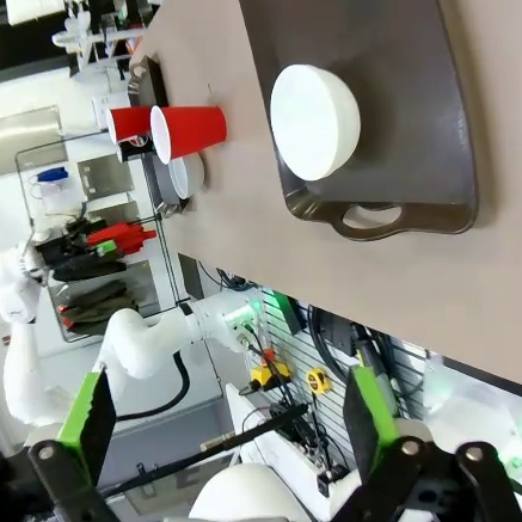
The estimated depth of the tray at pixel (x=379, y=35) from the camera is 33.3 cm.
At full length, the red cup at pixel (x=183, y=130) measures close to 12.6 cm.
